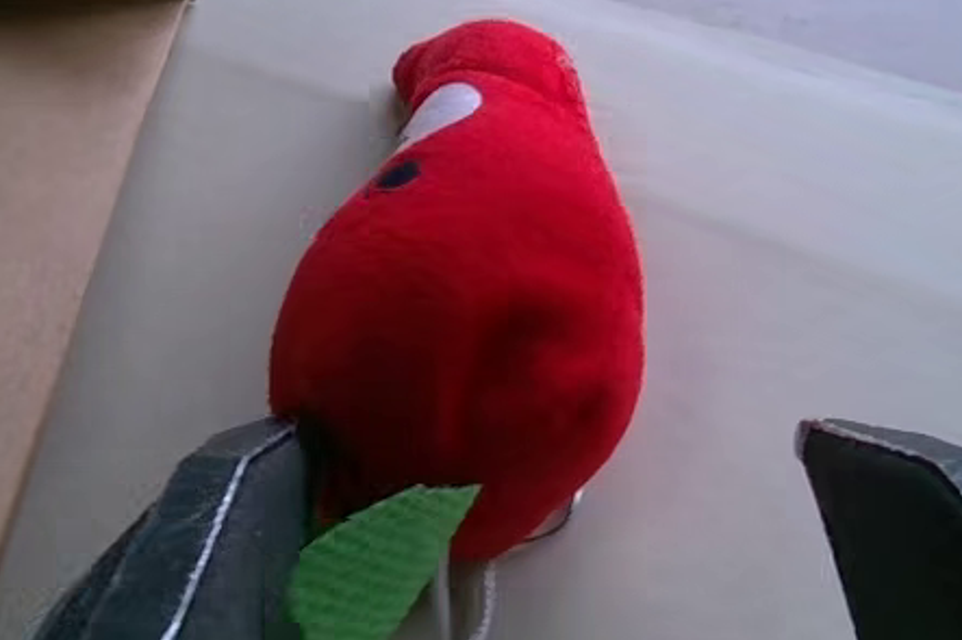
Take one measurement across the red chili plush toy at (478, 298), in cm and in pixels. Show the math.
Actual span ≈ 4.4 cm
Endpoints: (326, 225), (640, 377)
Apparent span = √((640 − 326)² + (377 − 225)²) = 349 px
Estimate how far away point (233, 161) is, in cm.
15.4
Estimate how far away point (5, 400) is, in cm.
11.8
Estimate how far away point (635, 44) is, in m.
0.18
